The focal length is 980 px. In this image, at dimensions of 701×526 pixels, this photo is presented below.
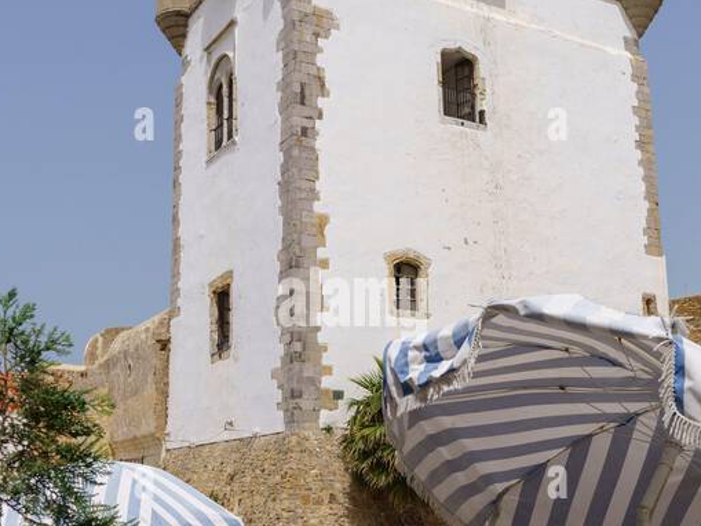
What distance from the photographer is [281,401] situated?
17723 millimetres

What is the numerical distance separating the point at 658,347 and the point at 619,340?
0.19 m

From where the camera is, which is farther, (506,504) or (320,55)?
(320,55)

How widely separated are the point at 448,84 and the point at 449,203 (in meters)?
2.89

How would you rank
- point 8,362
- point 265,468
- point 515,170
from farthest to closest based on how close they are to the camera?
point 515,170 > point 265,468 > point 8,362

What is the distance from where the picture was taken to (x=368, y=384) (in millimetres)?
17194

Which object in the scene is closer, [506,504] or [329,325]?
[506,504]

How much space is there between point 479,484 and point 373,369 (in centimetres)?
1406

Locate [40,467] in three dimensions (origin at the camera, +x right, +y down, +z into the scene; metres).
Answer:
(-1.28, 0.85, 4.00)

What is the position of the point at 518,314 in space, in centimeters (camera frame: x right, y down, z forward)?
(50, 16, 293)

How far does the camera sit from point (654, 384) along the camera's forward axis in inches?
129

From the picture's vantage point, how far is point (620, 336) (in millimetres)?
2736

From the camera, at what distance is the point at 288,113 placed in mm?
18628

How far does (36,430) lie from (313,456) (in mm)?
13140

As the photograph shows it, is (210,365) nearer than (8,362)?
No

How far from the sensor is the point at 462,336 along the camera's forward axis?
3107 millimetres

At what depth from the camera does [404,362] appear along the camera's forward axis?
332cm

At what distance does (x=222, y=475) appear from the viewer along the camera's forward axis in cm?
1897

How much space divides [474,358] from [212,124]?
19.4 metres

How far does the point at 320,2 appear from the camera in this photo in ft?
63.4

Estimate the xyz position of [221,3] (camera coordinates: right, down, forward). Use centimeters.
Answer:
(-282, -558, 2210)

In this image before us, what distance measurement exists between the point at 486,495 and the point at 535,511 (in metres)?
0.23

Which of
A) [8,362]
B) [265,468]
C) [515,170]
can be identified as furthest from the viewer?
[515,170]
